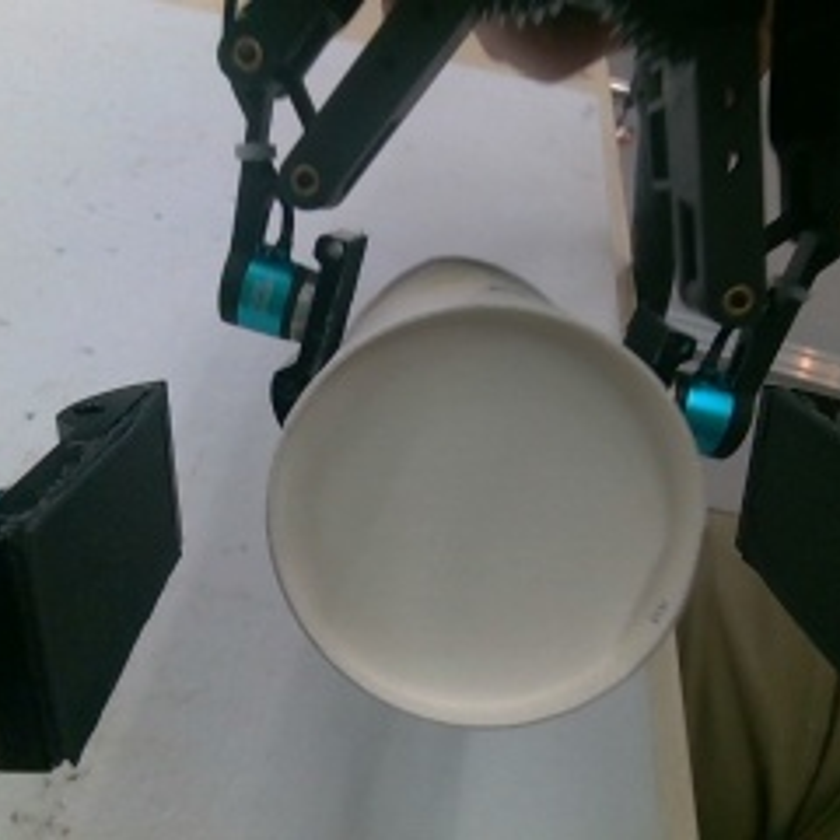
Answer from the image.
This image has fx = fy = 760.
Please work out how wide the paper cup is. 5.5 cm
